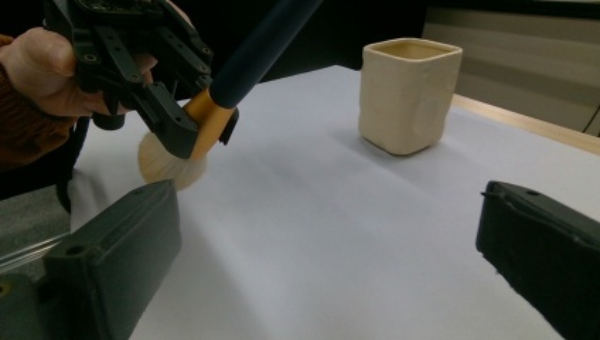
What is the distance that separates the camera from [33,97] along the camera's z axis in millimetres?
225

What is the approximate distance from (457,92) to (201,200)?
155.0cm

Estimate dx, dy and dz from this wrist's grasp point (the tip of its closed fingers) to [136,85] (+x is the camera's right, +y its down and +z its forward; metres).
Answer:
(-0.094, -0.050, 0.048)

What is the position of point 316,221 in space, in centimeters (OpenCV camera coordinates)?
(1.5, 4.5, 26.7)

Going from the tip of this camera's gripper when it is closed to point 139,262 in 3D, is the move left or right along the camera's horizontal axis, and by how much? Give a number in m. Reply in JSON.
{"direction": "left", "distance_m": 0.044}

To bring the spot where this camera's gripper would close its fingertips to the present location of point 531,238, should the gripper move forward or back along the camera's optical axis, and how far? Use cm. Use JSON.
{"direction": "back", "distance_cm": 4.2}

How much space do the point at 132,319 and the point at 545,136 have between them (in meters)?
0.50

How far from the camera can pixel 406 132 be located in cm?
32.5

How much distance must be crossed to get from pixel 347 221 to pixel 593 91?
138.3 cm

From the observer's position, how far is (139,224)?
0.07 meters

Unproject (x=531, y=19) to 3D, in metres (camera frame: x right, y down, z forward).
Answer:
(0.893, -0.578, 1.175)

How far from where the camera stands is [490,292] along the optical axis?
204mm

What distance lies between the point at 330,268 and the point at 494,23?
1.48 meters

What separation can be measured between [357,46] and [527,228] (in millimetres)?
1087

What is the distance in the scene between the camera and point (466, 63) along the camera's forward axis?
4.664 feet

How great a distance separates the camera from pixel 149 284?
2.81 inches

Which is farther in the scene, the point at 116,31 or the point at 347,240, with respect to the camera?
the point at 347,240

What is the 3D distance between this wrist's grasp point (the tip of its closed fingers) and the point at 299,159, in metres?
0.24

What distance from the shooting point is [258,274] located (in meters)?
0.22

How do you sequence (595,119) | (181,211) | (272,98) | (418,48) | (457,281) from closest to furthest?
(457,281)
(181,211)
(418,48)
(272,98)
(595,119)

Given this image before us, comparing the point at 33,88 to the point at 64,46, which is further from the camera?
the point at 33,88

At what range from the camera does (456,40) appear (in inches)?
55.96

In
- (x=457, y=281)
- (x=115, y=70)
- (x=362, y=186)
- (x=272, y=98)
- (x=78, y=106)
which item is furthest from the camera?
(x=272, y=98)

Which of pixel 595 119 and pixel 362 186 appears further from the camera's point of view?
pixel 595 119

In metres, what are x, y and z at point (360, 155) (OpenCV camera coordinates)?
(0.070, -0.016, 0.355)

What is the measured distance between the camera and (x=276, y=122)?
1.432 ft

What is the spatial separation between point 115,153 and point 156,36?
9.29 inches
